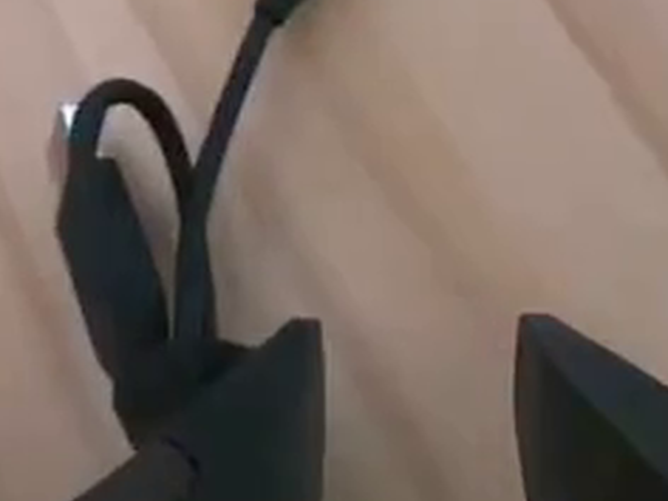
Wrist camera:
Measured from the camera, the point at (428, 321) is 14.0 cm away.
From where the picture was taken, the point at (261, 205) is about 14.6 cm away.
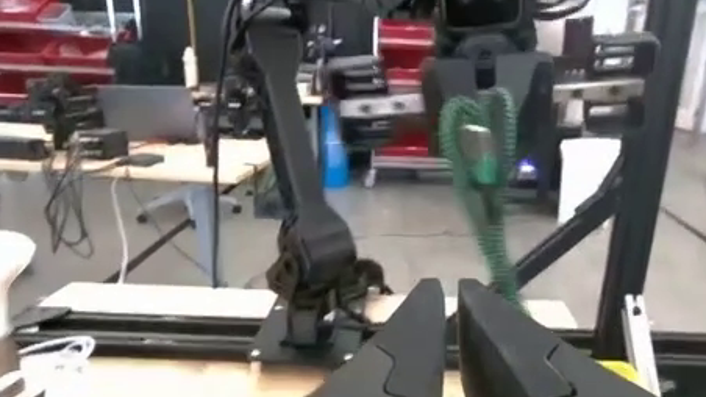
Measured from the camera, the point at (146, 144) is 219.1 cm away.
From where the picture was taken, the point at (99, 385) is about 57.2 cm away.
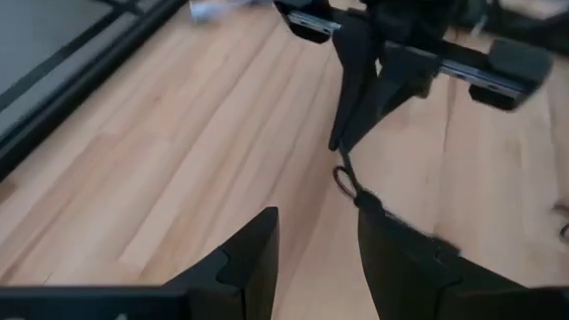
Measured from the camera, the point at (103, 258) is 26.5 cm away.
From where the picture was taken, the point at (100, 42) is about 38.8 cm away.
